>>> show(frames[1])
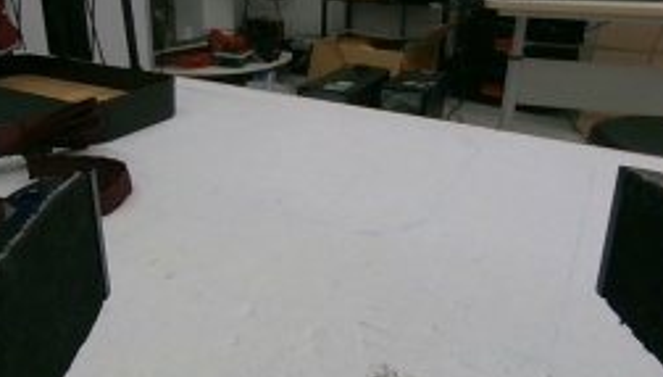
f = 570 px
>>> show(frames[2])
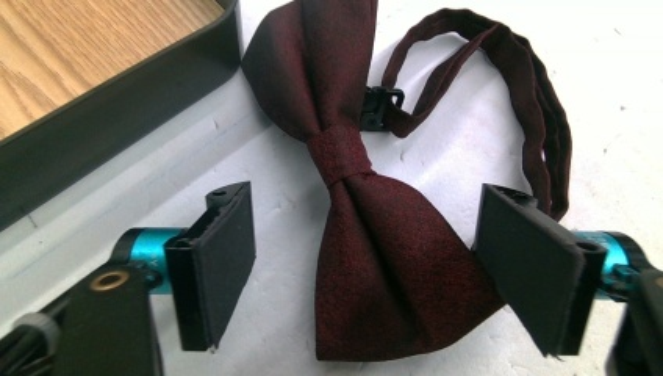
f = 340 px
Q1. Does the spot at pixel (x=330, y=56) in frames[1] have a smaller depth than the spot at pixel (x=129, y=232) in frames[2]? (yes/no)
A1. No.

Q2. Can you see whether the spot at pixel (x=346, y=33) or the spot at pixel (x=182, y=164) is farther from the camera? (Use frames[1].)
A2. The spot at pixel (x=346, y=33).

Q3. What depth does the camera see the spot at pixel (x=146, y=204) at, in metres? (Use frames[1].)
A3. ~0.303m.

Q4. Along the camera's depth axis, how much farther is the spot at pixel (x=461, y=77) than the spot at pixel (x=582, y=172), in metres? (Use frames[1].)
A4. ~2.488m.

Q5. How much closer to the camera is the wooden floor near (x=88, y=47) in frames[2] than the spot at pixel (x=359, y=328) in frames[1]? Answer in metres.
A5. 0.100m.

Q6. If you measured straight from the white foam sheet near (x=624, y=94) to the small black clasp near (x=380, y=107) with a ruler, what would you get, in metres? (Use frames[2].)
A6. ~0.126m.

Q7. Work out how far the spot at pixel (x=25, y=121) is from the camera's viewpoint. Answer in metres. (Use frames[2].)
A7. ~0.106m.

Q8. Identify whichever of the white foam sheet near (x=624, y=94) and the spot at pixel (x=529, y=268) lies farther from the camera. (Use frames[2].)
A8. The white foam sheet near (x=624, y=94).

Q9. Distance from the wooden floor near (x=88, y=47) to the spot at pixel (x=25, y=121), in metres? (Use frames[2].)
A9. ~0.032m.

